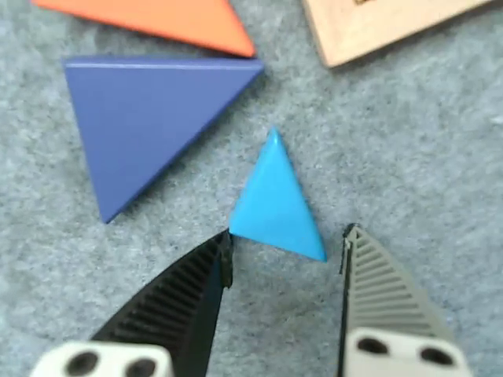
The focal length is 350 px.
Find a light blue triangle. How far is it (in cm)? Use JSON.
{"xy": [271, 215], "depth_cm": 10.7}
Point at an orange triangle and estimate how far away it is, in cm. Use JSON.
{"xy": [208, 23], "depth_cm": 7.8}
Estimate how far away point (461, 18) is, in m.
0.086
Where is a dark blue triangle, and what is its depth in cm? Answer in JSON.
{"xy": [142, 107], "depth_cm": 8.7}
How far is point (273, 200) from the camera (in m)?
0.105
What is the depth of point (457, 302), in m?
0.137
